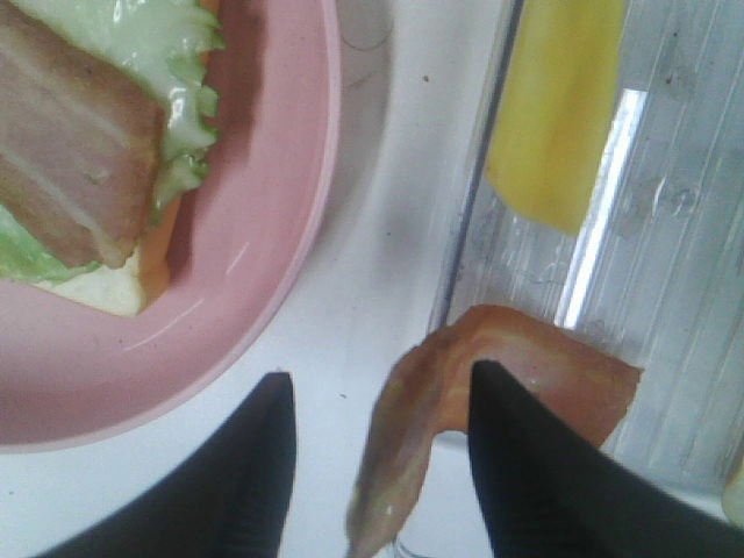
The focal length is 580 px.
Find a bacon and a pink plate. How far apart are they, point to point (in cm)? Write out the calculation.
Bacon: pixel (81, 128), depth ≈ 13.9 cm
Pink plate: pixel (86, 374), depth ≈ 17.7 cm
Offset in the image plane ≈ 6.8 cm
Depth offset = 17.7 − 13.9 = 3.8 cm
Straight-line distance = √(offset in the image plane² + depth offset²) = √(6.8² + 3.8²) = 7.8 cm
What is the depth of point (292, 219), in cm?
15.6
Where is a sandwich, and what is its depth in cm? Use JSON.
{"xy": [107, 104], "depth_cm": 13.7}
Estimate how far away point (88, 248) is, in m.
0.14
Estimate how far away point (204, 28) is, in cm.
13.5
